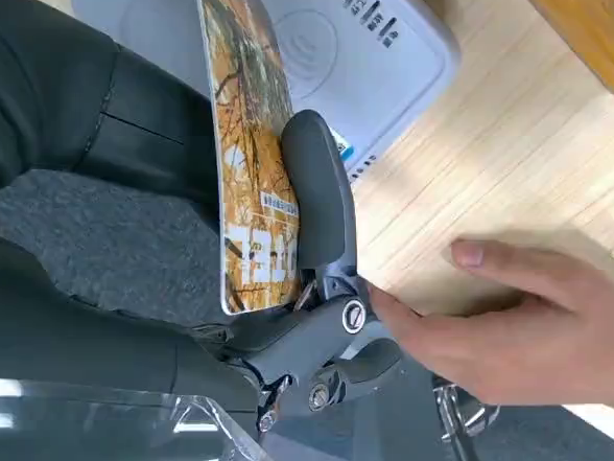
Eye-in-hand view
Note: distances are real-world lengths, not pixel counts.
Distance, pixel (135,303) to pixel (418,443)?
Roughly 77.6 centimeters
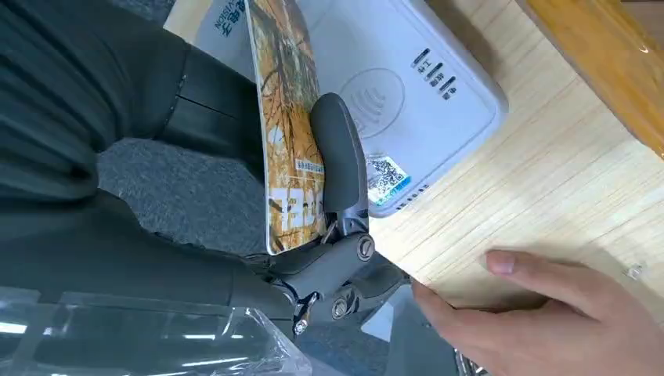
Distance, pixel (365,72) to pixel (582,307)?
Roughly 18.8 centimeters
